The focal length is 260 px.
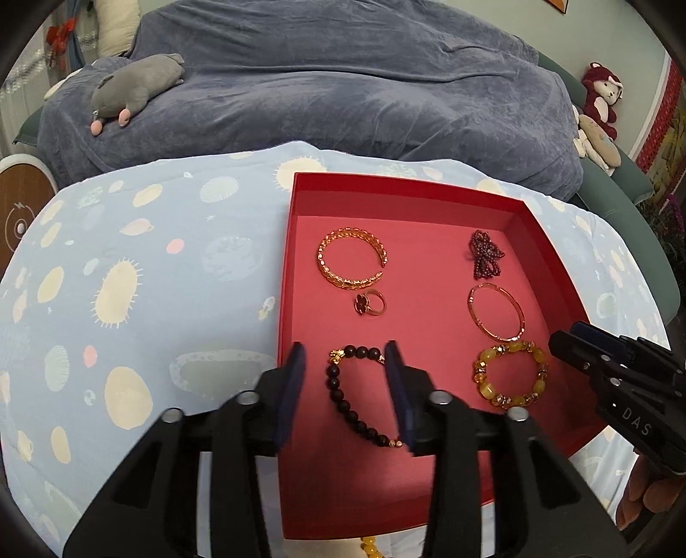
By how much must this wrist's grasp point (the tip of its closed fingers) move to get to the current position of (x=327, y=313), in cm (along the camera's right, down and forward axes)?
(-1.1, -1.0, 5.6)

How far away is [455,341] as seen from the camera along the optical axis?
0.604ft

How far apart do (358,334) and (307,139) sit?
0.632 m

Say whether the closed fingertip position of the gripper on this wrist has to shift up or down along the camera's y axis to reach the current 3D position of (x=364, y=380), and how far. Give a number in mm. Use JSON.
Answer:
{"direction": "down", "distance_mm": 30}

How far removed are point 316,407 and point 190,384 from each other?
85 mm

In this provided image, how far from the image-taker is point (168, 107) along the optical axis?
542 millimetres

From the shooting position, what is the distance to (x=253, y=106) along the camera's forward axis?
57.9 centimetres

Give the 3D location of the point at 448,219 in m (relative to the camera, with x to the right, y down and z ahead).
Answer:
(0.108, -0.061, 0.251)

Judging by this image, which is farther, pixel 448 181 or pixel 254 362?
pixel 448 181

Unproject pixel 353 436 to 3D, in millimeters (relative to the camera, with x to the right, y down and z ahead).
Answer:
(6, 94, 138)

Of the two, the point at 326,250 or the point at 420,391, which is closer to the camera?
the point at 420,391

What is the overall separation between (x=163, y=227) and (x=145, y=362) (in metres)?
0.140

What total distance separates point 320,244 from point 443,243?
11.9cm

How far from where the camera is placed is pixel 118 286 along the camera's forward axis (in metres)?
0.172

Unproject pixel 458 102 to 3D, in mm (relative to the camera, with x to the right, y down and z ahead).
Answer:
(438, -668, 769)

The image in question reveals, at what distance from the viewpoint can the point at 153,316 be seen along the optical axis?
0.539 feet

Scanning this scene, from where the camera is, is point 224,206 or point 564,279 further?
point 224,206

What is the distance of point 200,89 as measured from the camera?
0.626 meters

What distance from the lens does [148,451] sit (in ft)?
0.153

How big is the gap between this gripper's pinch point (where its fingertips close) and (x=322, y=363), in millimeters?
41

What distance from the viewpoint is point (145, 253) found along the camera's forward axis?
196mm

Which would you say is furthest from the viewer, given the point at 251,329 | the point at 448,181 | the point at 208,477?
the point at 448,181

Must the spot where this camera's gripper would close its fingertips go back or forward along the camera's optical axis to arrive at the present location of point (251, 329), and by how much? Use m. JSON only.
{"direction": "forward", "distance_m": 0.042}

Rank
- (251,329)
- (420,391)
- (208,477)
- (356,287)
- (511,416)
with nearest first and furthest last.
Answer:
1. (511,416)
2. (420,391)
3. (208,477)
4. (251,329)
5. (356,287)

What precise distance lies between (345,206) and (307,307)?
0.335 ft

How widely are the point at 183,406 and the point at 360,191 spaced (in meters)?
0.218

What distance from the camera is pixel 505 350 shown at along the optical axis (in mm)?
177
